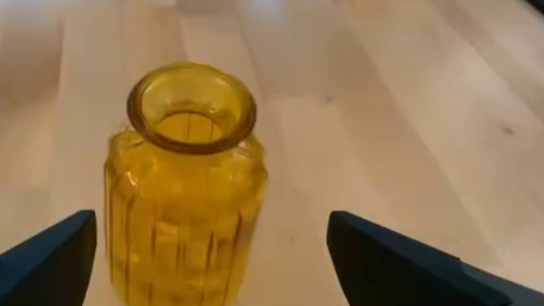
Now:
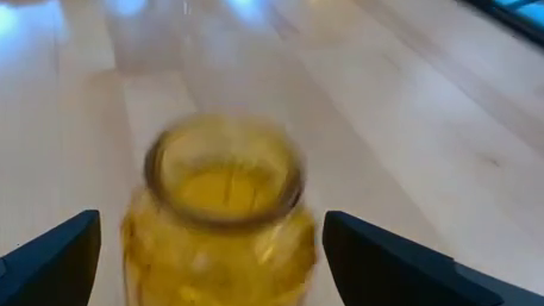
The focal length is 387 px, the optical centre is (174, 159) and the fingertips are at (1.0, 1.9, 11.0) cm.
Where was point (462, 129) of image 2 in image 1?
[487, 103]
